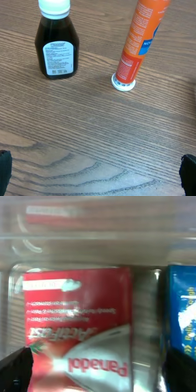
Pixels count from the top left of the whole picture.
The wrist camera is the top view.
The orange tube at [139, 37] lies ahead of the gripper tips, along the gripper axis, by 12cm.
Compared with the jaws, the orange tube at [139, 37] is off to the right.
